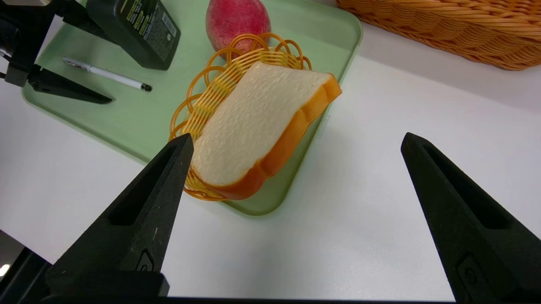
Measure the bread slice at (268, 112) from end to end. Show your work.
Actual span ≈ 13.0 cm
Edge pixels: (209, 188), (303, 70)
Apparent span = sqrt((303 - 209)^2 + (188 - 70)^2) = 151 px
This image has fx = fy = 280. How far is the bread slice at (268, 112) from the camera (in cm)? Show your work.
Depth = focal length * actual span / apparent span = 280 * 13.0 / 151 = 24.1 cm
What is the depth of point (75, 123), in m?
0.34
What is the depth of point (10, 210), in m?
0.32
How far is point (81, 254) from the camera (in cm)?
6.4
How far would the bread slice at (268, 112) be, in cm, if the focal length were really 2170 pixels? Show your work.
Depth = focal length * actual span / apparent span = 2170 * 13.0 / 151 = 186.8 cm
